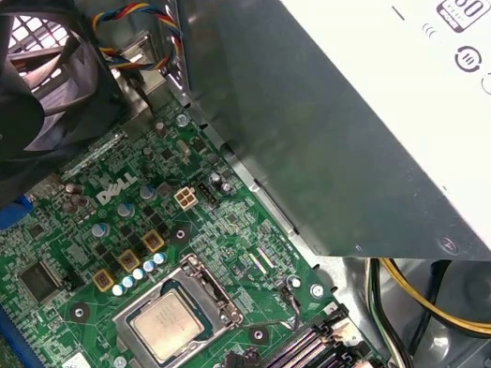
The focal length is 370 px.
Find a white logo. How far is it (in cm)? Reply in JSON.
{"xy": [112, 191], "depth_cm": 22.7}
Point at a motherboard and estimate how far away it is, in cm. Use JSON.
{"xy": [146, 267], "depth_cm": 21.5}
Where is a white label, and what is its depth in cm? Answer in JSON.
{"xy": [75, 365], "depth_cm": 21.6}
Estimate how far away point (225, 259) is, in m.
0.224
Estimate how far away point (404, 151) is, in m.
0.087
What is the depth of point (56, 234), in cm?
22.4
